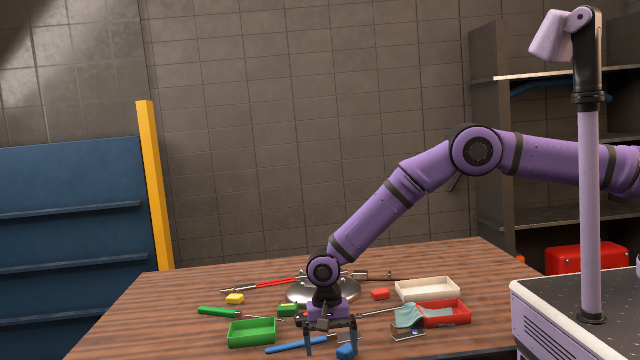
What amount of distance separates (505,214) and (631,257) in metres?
1.107

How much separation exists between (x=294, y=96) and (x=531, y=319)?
2534mm

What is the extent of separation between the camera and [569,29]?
2.744 feet

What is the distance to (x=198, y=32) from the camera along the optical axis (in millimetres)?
3231

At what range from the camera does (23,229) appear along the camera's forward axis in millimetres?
2919

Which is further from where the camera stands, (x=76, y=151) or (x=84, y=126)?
(x=84, y=126)

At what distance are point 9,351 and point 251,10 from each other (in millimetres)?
2653

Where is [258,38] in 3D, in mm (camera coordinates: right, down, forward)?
(-414, -953, 3264)

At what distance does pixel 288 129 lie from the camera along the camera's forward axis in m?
3.355

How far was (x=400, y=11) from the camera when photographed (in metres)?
3.310

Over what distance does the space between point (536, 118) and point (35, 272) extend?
3.477 m

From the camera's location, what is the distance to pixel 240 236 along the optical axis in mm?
3426

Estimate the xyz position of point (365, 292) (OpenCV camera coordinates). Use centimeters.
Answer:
(15.3, 37.9, 163.3)

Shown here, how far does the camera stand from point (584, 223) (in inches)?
34.56

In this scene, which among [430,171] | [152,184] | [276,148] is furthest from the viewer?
[276,148]

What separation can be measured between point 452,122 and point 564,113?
2.703ft

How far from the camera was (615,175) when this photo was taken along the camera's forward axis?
99.5 centimetres

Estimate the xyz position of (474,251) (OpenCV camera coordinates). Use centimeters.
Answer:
(62.9, 29.1, 197.1)

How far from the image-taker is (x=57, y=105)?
3206mm

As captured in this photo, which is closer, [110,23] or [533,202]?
[110,23]

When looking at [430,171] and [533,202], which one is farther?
[533,202]

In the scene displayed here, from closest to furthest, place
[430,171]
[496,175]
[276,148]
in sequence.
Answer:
1. [430,171]
2. [496,175]
3. [276,148]

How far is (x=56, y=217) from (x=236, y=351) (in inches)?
84.20
